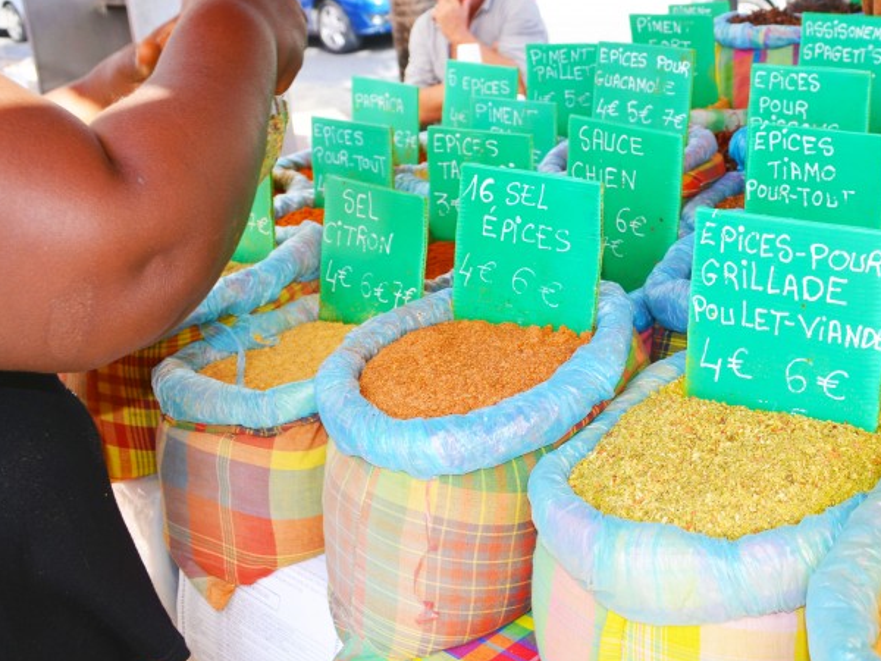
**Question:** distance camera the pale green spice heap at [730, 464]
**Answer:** 5.0 feet.

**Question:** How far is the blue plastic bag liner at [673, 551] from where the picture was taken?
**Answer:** 4.6 feet.

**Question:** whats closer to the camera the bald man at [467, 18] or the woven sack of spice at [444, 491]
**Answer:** The woven sack of spice.

